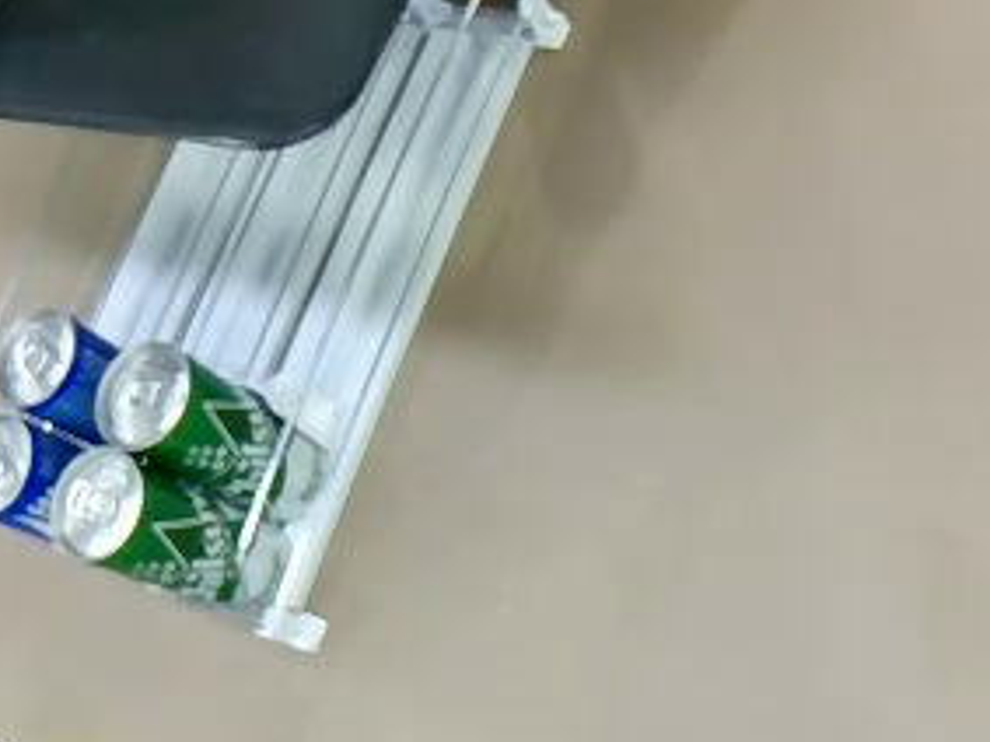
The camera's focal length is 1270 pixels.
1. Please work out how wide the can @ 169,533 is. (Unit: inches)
1.8 inches.
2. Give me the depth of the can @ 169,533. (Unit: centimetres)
55.6 centimetres.
